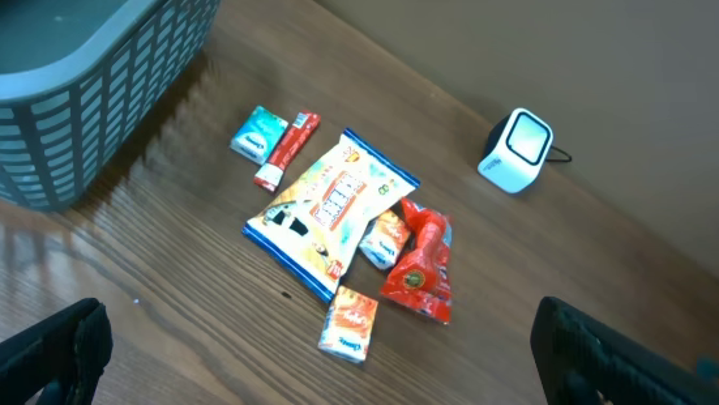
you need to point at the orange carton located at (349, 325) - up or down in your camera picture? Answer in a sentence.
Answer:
To aim directly at the orange carton located at (349, 325), the end effector must shift, in its own camera frame, down.
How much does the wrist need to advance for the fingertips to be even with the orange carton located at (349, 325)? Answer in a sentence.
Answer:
The remaining forward travel before the fingers are even with the orange carton located at (349, 325) is 29.3 centimetres.
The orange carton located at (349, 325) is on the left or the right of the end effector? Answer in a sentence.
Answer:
Relative to my fingers, the orange carton located at (349, 325) is on my right.
